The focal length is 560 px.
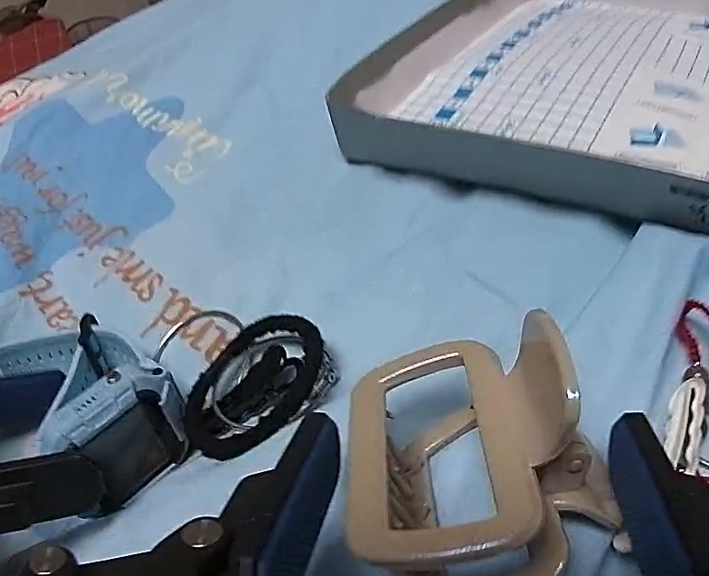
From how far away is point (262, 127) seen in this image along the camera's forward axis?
0.328 m

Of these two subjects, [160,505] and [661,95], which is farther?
[661,95]

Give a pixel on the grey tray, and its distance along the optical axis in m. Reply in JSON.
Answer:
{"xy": [647, 203], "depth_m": 0.176}

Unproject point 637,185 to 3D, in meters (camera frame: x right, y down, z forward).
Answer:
(0.097, -0.036, 0.174)

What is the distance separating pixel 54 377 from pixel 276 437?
0.340ft

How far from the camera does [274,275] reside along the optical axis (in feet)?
0.737

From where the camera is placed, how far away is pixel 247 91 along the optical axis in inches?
14.12

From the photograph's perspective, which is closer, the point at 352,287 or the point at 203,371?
the point at 203,371

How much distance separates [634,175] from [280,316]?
132 mm

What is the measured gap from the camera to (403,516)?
10.5 centimetres

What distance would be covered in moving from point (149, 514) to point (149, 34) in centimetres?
44.8

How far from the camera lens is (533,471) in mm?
93

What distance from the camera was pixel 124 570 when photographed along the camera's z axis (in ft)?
0.247

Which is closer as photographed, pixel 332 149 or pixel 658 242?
pixel 658 242

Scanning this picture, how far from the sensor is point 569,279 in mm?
180

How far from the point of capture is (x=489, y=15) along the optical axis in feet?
1.153

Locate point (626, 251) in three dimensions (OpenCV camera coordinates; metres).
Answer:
(0.094, -0.013, 0.178)
